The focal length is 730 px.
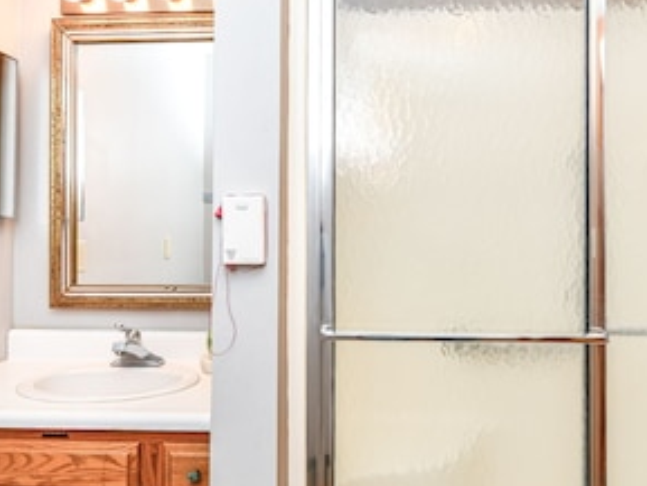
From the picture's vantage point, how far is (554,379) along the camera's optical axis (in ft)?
5.15

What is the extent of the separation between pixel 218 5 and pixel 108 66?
123 centimetres

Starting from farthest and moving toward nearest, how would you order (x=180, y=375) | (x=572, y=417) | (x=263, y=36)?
1. (x=180, y=375)
2. (x=572, y=417)
3. (x=263, y=36)

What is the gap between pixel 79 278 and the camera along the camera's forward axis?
2.45 m

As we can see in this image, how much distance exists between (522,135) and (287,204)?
0.51 meters

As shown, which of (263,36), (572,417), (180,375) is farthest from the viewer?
(180,375)

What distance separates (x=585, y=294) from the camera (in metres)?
1.54

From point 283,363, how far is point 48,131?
1.45 metres

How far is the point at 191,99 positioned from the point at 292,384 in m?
1.25

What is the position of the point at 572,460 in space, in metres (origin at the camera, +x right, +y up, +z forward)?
(0.50, -0.44, 1.58)

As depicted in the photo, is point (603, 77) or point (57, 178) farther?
point (57, 178)

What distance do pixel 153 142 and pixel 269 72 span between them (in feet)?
3.93

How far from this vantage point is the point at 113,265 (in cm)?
245

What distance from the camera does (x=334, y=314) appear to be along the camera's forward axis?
1.54m

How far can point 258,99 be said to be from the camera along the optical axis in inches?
52.5

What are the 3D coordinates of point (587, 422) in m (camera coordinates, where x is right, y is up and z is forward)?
(0.53, -0.36, 1.57)

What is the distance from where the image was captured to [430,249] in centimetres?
154

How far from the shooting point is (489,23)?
1.53 metres

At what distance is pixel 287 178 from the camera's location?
1453 mm

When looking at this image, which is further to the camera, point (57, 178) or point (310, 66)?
point (57, 178)

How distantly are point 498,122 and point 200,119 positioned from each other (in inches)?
46.8

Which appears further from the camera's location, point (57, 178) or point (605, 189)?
point (57, 178)

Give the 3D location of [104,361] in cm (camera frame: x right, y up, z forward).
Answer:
(-74, -40, 243)
